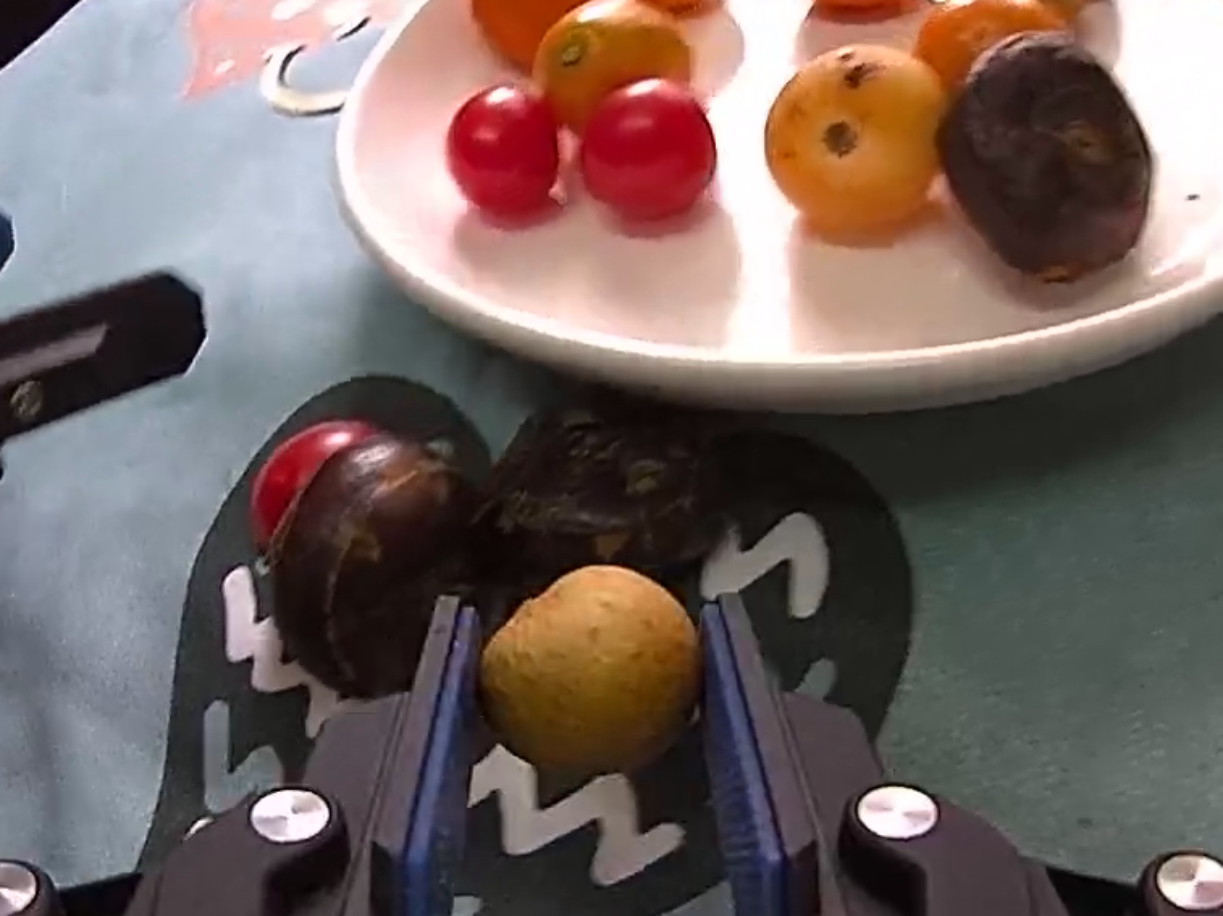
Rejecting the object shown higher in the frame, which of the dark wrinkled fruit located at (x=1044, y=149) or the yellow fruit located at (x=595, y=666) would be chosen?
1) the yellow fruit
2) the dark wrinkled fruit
1
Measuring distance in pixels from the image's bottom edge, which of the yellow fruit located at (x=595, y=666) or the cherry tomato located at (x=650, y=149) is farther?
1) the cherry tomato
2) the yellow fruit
1
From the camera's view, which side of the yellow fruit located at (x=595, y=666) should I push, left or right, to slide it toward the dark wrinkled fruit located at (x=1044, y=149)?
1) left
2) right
1
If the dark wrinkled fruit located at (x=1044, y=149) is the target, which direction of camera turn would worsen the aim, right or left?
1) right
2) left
2
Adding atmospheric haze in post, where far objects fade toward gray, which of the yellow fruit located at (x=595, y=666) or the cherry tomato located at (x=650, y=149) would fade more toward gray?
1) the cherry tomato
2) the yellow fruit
1
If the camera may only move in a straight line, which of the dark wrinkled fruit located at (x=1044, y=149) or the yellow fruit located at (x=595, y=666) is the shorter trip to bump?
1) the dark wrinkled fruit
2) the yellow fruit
2
